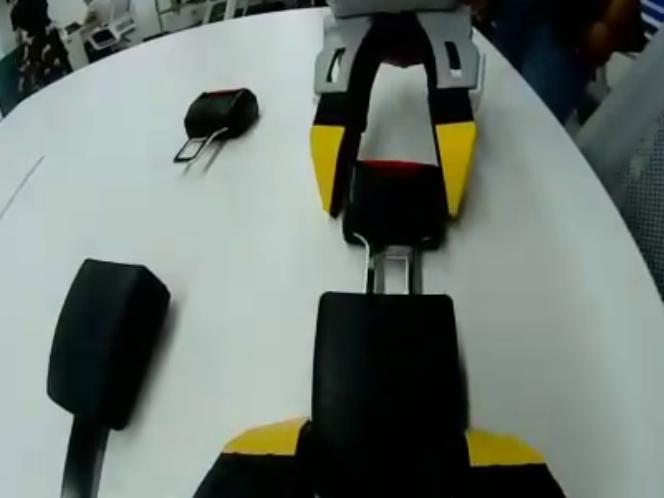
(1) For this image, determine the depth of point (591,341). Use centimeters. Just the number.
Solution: 12.6
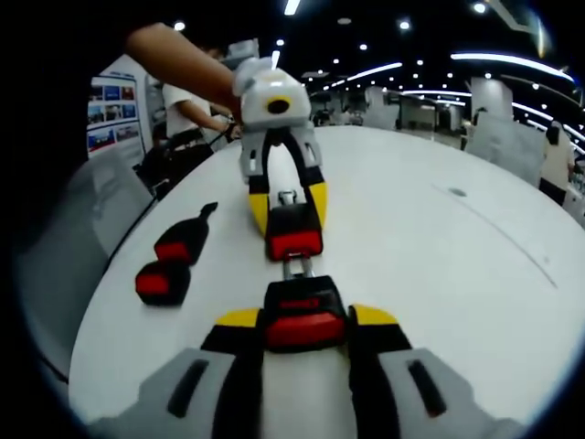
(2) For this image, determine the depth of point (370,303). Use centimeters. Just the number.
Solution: 12.6
